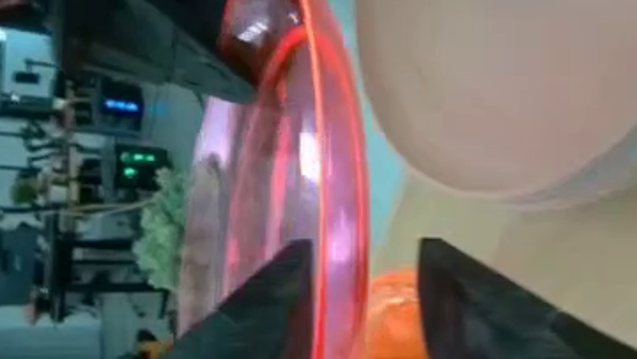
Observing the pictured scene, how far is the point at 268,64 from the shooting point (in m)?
0.188

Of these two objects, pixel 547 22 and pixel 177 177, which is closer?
pixel 547 22

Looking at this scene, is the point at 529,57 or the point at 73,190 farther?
the point at 73,190

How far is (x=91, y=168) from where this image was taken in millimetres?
4158

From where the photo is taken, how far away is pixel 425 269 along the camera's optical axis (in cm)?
10.1

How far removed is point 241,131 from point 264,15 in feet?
0.143

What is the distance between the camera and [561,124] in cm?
19.8

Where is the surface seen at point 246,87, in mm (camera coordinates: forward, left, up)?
(197, 25, 32)

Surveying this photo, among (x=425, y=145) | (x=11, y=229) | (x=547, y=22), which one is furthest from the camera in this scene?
(x=11, y=229)

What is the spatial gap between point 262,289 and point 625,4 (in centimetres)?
16.4

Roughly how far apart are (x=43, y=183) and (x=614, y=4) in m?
4.507

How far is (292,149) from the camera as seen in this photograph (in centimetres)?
17.6

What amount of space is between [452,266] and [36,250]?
448.2 centimetres

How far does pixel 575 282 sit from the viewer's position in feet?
0.763

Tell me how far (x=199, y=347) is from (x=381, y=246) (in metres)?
0.306

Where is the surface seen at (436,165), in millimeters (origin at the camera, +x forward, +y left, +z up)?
(244, -50, 6)

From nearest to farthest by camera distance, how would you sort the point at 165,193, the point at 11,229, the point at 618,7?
1. the point at 618,7
2. the point at 165,193
3. the point at 11,229

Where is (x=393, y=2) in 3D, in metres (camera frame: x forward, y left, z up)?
(0.287, -0.038, 0.089)

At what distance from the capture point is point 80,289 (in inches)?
161.13

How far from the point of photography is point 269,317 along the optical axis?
7.4cm

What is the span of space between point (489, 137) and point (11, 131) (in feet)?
15.478

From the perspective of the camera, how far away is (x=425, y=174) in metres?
0.241

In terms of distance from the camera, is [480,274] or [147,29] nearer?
[480,274]
